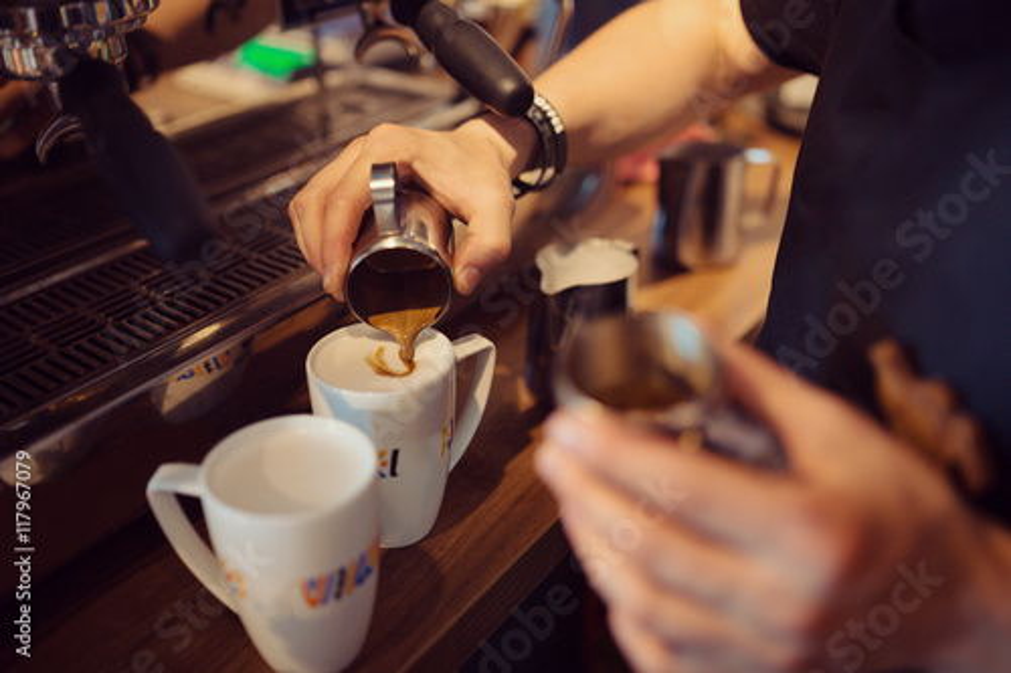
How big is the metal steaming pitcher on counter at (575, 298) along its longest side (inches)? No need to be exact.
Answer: 4 inches
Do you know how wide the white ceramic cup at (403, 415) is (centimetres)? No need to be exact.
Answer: 10 centimetres
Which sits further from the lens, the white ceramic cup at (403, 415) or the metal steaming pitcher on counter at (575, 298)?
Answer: The metal steaming pitcher on counter
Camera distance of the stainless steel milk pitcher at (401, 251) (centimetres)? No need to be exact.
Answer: 64 centimetres
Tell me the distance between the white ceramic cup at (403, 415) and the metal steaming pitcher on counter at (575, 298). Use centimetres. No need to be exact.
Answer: 16 centimetres
